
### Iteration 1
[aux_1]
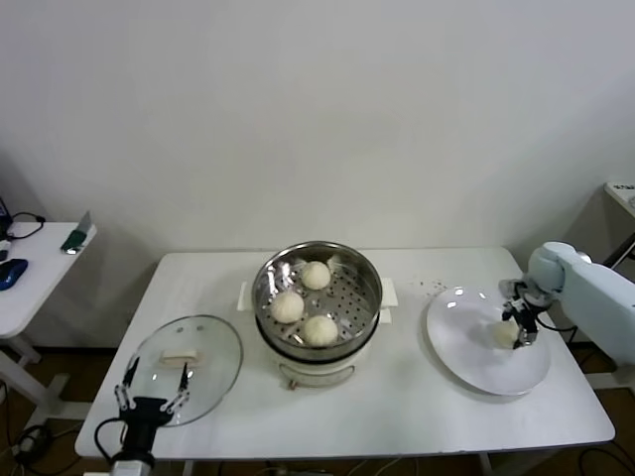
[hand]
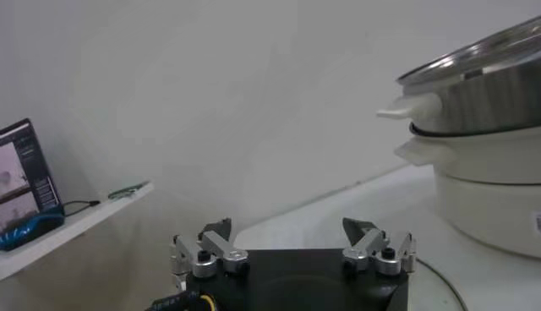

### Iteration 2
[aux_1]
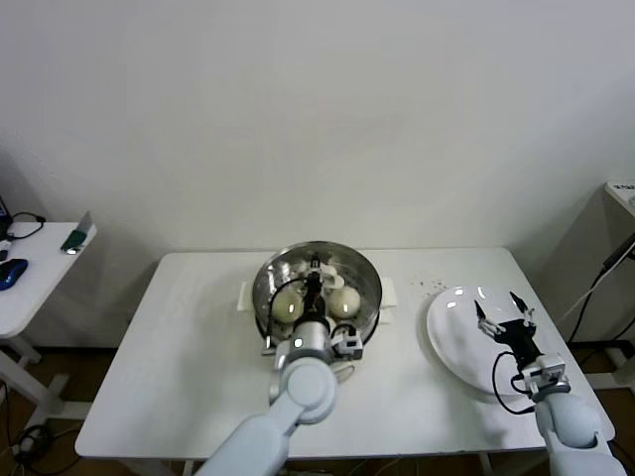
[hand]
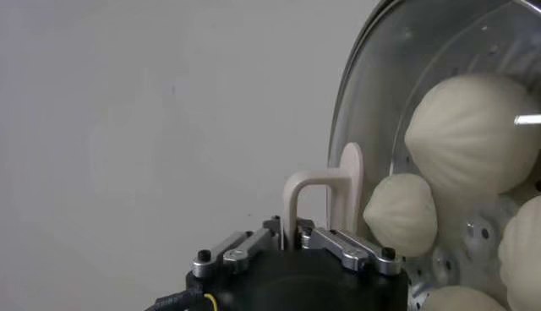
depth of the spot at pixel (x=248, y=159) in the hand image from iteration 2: 496 millimeters
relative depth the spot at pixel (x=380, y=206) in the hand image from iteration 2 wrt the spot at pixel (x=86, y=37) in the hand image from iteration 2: -210 millimeters
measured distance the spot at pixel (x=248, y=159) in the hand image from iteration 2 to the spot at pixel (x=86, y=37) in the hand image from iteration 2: 340 millimeters
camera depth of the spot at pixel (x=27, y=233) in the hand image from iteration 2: 488 millimeters
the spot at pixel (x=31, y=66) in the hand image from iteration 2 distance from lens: 469 millimeters
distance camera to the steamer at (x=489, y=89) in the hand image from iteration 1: 245 millimeters
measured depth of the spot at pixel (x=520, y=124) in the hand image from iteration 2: 144 millimeters
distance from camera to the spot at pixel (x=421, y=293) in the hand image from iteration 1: 300 millimeters
